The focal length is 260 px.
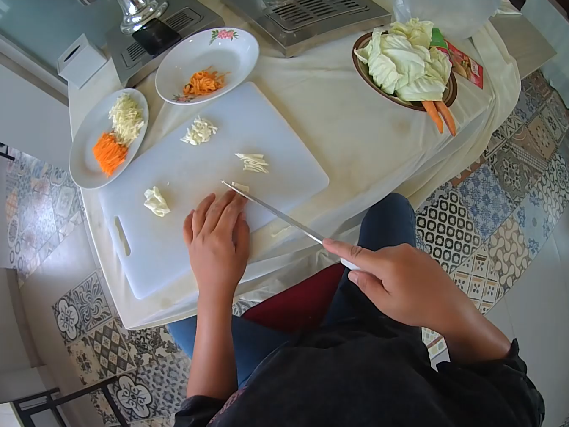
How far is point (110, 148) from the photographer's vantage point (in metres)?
0.39

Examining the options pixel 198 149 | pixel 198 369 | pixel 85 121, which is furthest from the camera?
pixel 85 121

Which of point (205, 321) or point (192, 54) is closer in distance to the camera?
point (205, 321)

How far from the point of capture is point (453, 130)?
11.11 inches

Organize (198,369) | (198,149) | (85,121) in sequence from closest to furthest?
(198,369), (198,149), (85,121)

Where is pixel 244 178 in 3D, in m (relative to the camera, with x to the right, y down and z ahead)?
(-0.057, -0.050, 0.370)

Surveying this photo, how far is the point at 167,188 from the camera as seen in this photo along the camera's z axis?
0.38 m

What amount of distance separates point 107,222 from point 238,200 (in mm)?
261

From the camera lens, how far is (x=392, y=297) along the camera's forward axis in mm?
219

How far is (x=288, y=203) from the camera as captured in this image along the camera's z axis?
0.36 m

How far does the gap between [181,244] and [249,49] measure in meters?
0.36

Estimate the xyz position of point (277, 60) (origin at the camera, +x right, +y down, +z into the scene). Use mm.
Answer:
(-4, -282, 423)

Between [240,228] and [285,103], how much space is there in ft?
0.71

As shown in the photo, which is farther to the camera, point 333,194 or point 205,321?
point 333,194

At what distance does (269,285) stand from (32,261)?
1.88 meters

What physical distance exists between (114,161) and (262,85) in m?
0.30

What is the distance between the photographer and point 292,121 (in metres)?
0.39

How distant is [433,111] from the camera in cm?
29.9

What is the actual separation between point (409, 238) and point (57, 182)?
2.14 metres

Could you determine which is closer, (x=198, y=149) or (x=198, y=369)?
(x=198, y=369)

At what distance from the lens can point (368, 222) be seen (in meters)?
0.65

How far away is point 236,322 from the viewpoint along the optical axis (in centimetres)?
57.8

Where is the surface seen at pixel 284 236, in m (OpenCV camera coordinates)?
(0.000, 0.032, 0.365)
